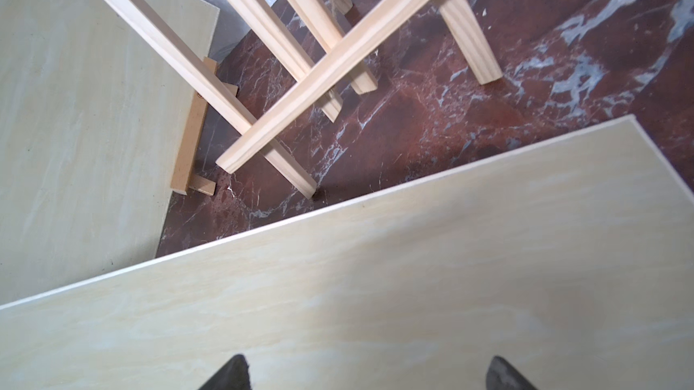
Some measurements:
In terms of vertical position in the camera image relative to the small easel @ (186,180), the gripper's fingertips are further down.
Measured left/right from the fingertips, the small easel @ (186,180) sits 24.7 cm to the left.
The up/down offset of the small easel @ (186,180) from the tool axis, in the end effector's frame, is 4.3 cm down.
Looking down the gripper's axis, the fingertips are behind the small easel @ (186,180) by 28.7 cm.
